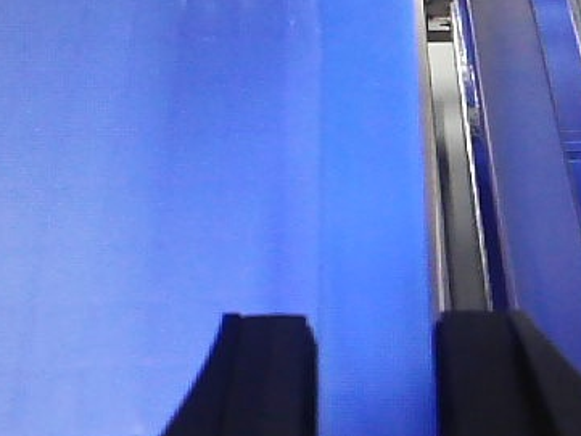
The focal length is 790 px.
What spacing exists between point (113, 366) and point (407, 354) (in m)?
0.182

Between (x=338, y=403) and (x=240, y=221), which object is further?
(x=240, y=221)

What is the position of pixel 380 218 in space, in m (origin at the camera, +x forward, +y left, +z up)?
(0.129, -0.015, 0.000)

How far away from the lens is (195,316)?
27.3 cm

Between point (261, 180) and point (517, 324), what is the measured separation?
0.194 metres

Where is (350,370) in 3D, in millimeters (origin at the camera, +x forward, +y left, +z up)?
(106, -8, -20)

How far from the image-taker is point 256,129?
0.979ft

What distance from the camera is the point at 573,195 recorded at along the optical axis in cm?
34.2

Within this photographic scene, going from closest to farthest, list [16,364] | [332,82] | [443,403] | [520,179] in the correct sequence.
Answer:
[443,403], [332,82], [16,364], [520,179]

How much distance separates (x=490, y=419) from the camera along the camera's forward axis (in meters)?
0.088

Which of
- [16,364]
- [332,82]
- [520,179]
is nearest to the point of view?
[332,82]

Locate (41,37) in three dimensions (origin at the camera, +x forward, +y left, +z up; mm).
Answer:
(317, 96, 70)

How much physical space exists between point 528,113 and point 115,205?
7.77 inches

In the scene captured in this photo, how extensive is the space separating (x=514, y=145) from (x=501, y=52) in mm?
56

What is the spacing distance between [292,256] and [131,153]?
7.1 centimetres

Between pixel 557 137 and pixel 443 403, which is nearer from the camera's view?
pixel 443 403

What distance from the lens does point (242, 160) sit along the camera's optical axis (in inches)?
11.57

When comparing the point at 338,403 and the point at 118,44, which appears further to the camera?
the point at 118,44

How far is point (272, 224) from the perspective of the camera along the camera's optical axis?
0.285m

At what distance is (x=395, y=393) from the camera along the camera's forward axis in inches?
4.01

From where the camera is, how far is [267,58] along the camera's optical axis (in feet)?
1.016

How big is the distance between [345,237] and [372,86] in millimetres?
35

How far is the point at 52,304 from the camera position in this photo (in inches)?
11.09
